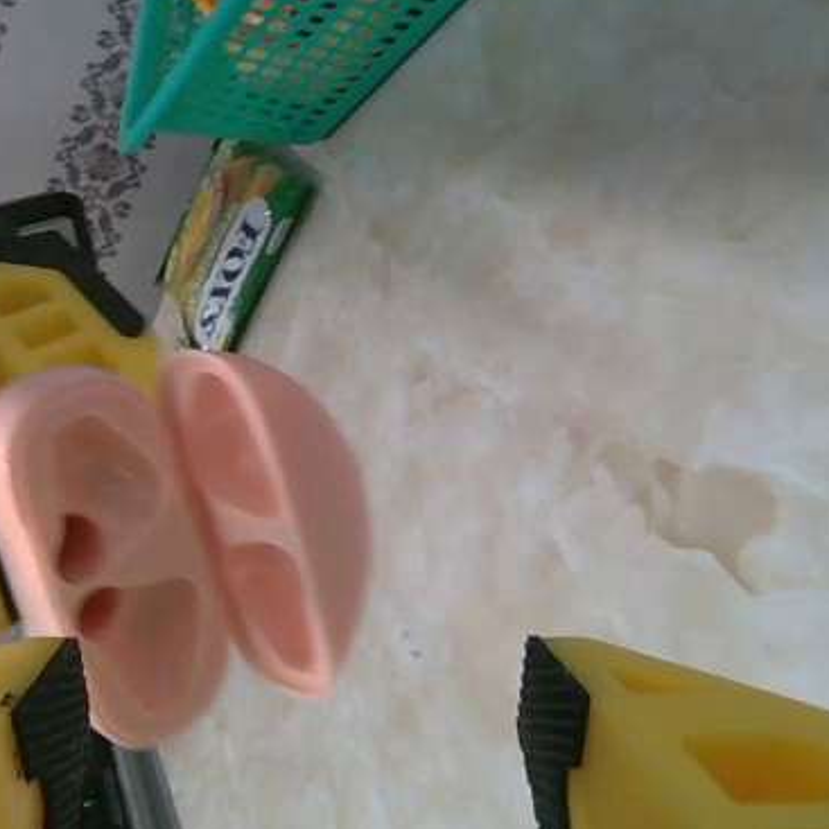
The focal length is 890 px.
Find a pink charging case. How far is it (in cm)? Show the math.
Position in the image: (177, 527)
Endpoints: (9, 585), (359, 479)
Size in pixels = sqrt((359 - 9)^2 + (585 - 479)^2) = 366 px
True size: about 4.6 cm
Depth = focal length * true size / size in pixels = 890 * 4.6 / 366 = 11.2 cm
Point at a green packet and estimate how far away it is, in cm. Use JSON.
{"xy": [258, 188], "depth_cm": 52.0}
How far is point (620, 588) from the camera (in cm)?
25.0
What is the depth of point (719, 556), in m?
0.23
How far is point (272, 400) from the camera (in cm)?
10.3
